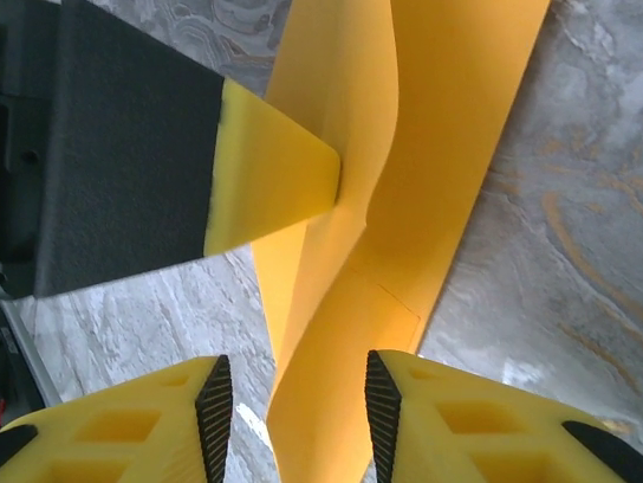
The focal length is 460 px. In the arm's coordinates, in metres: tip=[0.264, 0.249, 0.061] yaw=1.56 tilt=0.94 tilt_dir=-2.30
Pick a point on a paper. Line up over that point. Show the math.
Paper: at (411, 32)
Going straight down, the gripper lands at: (422, 341)
Error right in the image ≈ 0.004 m
Error up in the image ≈ 0.086 m
Image right, in the arm's axes = (cos(yaw), sin(yaw)) = (cos(1.56), sin(1.56)) = (0.011, 1.000)
Image up, in the arm's axes = (-sin(yaw), cos(yaw)) = (-1.000, 0.011)
Move = error right × image right + error up × image up = 0.004 × (0.011, 1.000) + 0.086 × (-1.000, 0.011) = (-0.086, 0.005) m
New position = tip + move = (0.264, 0.249) + (-0.086, 0.005) = (0.178, 0.254) m
Length of the move = √((-0.086)² + 0.005²) = 0.086 m
Already lined up (within 0.02 m)? 0.086 ≥ 0.02, so no
